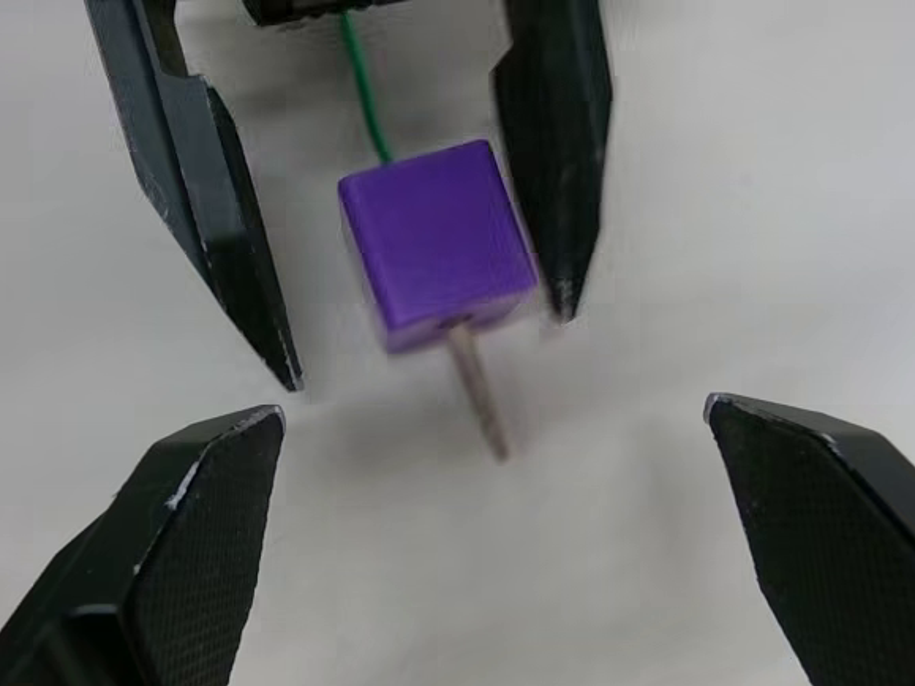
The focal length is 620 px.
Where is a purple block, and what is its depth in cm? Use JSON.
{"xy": [438, 241], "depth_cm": 11.3}
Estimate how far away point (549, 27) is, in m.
0.11
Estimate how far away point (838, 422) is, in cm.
7.8
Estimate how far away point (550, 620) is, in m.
0.13
